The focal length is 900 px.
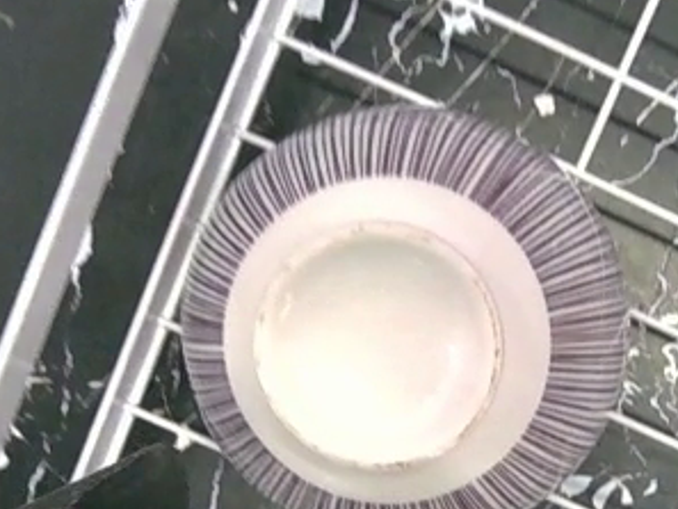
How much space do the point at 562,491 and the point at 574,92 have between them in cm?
12.4

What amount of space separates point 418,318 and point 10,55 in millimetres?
186

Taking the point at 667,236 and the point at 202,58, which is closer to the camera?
the point at 667,236

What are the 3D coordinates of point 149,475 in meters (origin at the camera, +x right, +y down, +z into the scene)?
(-0.027, 0.032, 0.134)

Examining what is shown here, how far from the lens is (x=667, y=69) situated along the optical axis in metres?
0.268

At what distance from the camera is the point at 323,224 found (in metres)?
0.189

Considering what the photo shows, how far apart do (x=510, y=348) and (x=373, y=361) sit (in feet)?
0.092

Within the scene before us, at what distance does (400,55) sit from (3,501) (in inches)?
7.46

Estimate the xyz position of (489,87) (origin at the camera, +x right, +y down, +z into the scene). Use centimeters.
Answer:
(4.6, -5.1, 27.7)

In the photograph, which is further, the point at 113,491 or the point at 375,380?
the point at 375,380

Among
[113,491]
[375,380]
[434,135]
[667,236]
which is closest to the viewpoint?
[113,491]

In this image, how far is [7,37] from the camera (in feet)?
0.995

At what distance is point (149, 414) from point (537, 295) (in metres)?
0.153

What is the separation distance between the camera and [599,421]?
0.204 meters

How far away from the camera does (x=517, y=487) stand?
0.642ft

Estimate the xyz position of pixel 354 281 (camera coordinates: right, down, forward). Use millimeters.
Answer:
(3, 5, 177)

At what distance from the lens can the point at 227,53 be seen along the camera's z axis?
0.291 meters

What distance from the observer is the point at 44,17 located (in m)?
0.301

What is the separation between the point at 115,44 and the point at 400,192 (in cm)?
14.3

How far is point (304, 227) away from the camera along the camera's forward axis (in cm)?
19.1

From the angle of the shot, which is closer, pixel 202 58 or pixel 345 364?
pixel 345 364

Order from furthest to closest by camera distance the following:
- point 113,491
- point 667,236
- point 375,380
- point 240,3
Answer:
point 240,3 > point 667,236 > point 375,380 > point 113,491

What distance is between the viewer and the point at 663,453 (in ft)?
0.870
